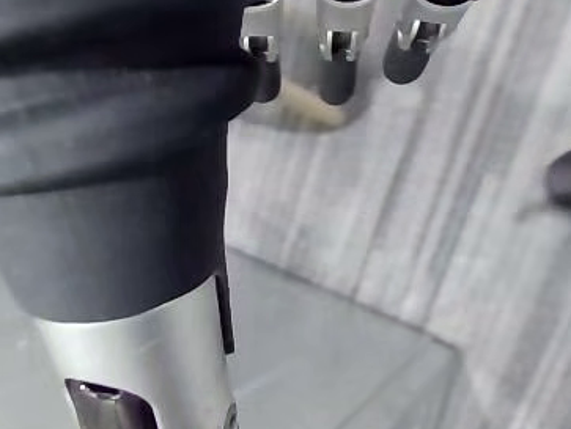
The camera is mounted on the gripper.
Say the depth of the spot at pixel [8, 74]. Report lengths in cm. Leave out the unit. 4.9
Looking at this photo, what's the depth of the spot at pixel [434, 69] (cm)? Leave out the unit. 59.5
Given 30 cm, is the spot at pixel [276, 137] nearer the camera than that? no
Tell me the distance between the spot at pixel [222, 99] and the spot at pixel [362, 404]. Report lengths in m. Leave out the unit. 0.398
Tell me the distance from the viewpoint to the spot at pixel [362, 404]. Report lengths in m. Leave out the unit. 0.411
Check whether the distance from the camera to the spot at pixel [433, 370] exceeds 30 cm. yes
